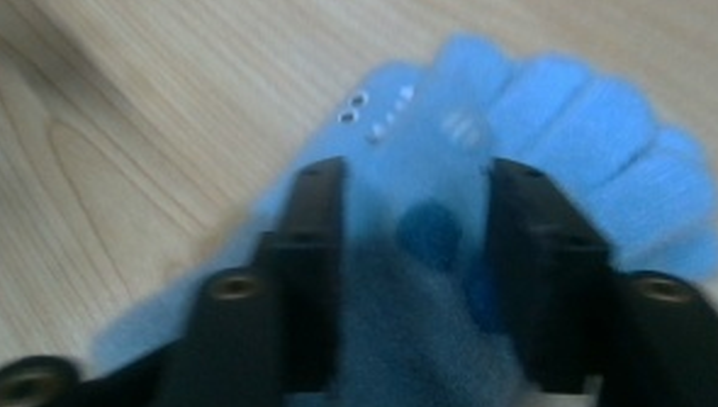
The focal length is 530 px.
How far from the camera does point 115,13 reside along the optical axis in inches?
6.60

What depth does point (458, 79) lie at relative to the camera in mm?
132

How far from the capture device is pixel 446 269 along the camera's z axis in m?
0.094

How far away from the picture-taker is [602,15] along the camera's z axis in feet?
0.538

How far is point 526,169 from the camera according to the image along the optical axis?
0.092 m

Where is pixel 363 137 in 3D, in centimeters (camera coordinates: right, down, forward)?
(0.1, -1.5, 12.2)

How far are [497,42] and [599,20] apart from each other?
0.035 metres

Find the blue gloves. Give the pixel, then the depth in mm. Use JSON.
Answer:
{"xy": [580, 132], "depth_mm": 118}

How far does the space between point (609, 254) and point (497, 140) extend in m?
0.047

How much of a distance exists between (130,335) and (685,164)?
0.430ft

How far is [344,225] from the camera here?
94 millimetres

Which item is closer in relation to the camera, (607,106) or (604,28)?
(607,106)

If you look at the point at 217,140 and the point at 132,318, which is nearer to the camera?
the point at 132,318

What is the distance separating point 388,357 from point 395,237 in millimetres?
22

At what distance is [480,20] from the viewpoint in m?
0.164

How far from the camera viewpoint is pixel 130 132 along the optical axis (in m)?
0.149

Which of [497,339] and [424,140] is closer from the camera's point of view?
[497,339]

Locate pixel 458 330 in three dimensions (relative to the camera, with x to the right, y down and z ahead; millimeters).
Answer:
(18, 22, 93)
